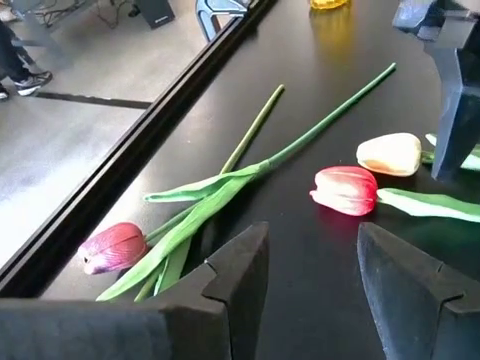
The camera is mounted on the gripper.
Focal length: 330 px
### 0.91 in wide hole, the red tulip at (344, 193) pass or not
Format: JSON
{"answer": false}

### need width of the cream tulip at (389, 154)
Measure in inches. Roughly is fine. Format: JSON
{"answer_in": 1}

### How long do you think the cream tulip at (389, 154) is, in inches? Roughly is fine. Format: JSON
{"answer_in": 2}

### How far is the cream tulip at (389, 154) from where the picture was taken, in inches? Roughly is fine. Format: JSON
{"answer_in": 9}

